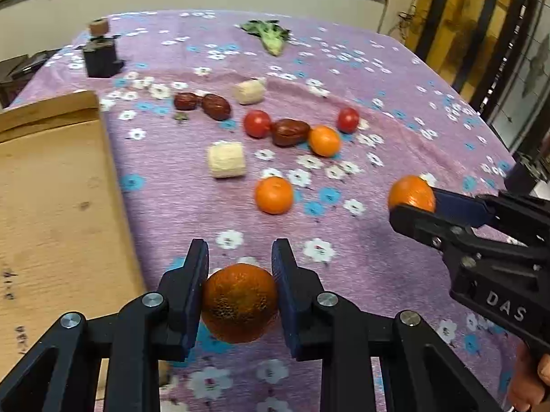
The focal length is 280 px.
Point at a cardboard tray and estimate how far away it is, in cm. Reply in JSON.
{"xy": [23, 240], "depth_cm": 17.8}
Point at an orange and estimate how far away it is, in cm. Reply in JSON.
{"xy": [238, 295], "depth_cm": 9.4}
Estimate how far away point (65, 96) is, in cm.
26.8
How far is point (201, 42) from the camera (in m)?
0.496
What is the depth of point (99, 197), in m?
0.228
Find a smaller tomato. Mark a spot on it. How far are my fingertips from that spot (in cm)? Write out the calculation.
Where the fingertips would meet: pixel (238, 248), depth: about 13.1 cm
Smaller tomato: pixel (256, 123), depth: about 29.3 cm
Ahead = object depth - fingertip depth = 29.3 - 13.1 = 16.2 cm
Right of the fingertips: about 1.9 cm
Down from the fingertips: about -9.1 cm
Straight-line distance = sqrt(ahead^2 + right^2 + down^2) = sqrt(16.2^2 + 1.9^2 + (-9.1)^2) = 18.7 cm
